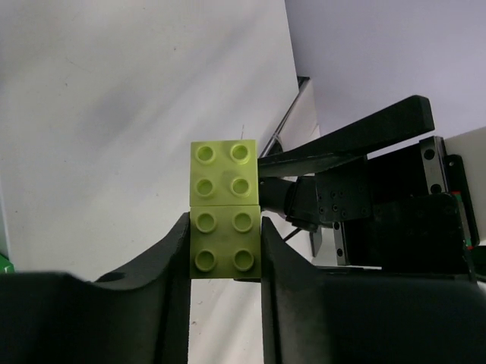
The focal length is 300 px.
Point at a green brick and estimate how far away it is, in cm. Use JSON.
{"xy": [225, 231], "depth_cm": 12.8}
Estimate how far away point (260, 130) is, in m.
0.527
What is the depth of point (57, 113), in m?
0.232
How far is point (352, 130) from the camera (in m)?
0.176
